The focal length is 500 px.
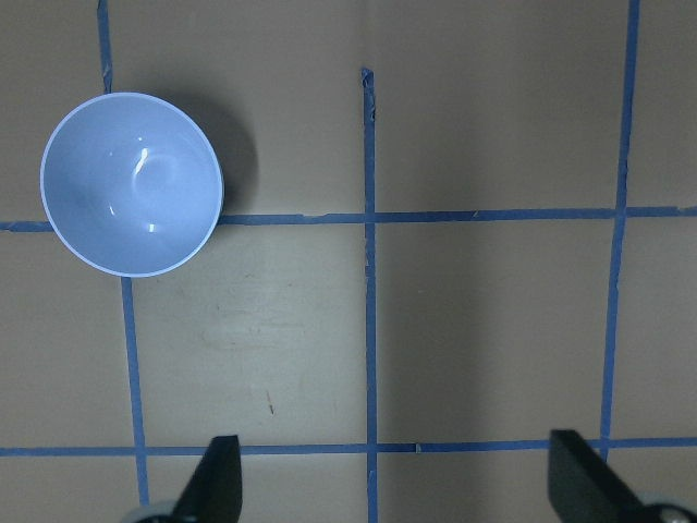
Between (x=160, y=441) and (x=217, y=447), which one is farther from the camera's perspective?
(x=160, y=441)

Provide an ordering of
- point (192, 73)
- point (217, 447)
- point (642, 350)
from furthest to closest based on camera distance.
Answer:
point (642, 350) → point (192, 73) → point (217, 447)

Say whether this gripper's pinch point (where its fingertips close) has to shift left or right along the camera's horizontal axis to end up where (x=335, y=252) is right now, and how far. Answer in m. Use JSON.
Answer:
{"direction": "left", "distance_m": 0.027}

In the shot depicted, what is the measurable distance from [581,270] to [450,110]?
0.660 feet

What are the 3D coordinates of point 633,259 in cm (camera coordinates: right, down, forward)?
(27.3, -0.4, 49.0)

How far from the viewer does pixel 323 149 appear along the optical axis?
1.568 feet

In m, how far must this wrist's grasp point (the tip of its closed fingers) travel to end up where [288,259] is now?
0.348

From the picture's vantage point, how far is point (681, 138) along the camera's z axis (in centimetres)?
47.2

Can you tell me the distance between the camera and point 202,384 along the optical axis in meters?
0.514

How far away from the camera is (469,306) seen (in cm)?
50.1

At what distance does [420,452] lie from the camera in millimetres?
525

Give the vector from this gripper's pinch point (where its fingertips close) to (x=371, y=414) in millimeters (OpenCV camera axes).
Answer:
(9, 98, 358)

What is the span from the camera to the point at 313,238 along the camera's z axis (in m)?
0.491

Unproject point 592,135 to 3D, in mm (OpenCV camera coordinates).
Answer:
(227, -120, 475)

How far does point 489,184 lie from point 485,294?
0.107 meters

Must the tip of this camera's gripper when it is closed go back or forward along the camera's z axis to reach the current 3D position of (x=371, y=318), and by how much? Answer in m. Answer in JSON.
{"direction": "forward", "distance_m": 0.343}

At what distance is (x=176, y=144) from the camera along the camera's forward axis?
1.500 feet

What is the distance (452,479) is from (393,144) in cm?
35.0

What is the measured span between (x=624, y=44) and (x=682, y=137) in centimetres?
10.3

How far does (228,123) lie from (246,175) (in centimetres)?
5.1

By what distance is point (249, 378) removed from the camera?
0.513 metres

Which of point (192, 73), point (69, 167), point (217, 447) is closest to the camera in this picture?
point (217, 447)

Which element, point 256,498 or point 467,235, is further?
point 256,498

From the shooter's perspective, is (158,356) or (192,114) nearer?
(192,114)

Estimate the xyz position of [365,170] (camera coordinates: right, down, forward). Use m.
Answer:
(0.013, -0.089, 0.481)

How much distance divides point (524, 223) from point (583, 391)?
18.4 centimetres

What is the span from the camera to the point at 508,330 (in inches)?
19.86
